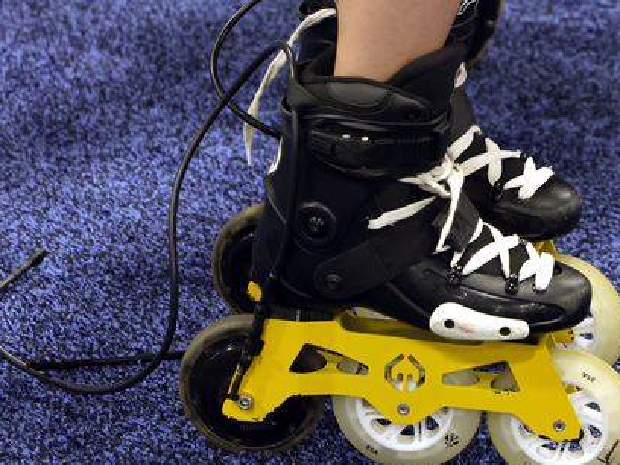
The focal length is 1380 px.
- Estimate depth: the black skate boot at pixel <397, 213>. Answer in a sentence.
- The camera is 103.0 cm from the black skate boot at pixel <397, 213>.
- how far apart the coiled black cable at pixel <172, 240> and the yellow skate frame at pixel <404, 373>
Tell me briefly.
- Approximately 21.6 cm.
- Which is physically bigger? the yellow skate frame at pixel <404, 373> or the skate laces at pixel <482, 256>
Tell me briefly.
- Going with the yellow skate frame.
- Quick one: depth of the yellow skate frame at pixel <404, 373>? Answer in a sentence.
- That's 107.7 cm.
